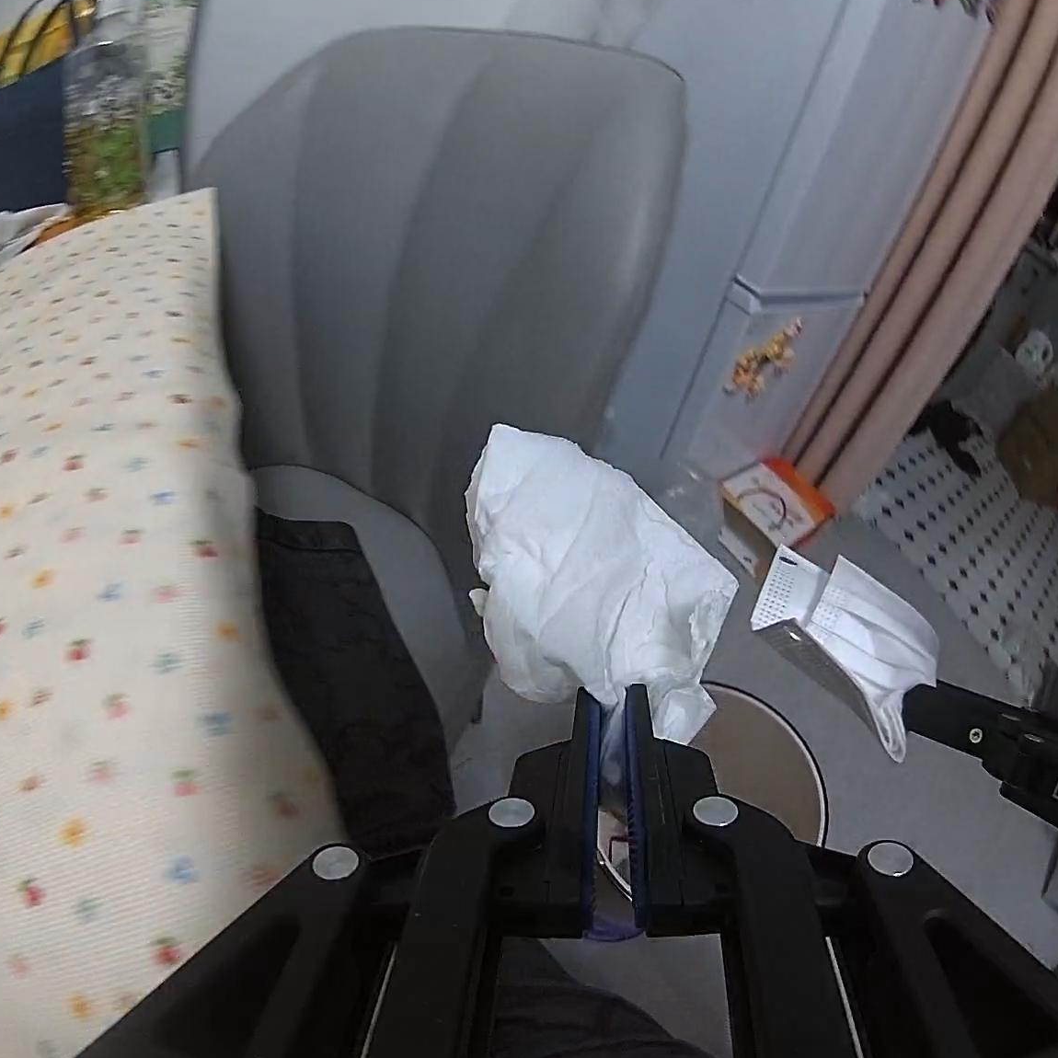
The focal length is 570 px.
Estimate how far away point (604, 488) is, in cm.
15.1
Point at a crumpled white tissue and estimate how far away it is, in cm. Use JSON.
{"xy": [589, 588], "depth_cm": 13.4}
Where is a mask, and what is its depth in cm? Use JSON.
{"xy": [846, 634], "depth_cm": 20.8}
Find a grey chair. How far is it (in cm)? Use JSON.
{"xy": [460, 275], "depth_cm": 38.4}
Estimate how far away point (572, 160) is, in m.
0.306
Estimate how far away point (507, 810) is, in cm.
7.8
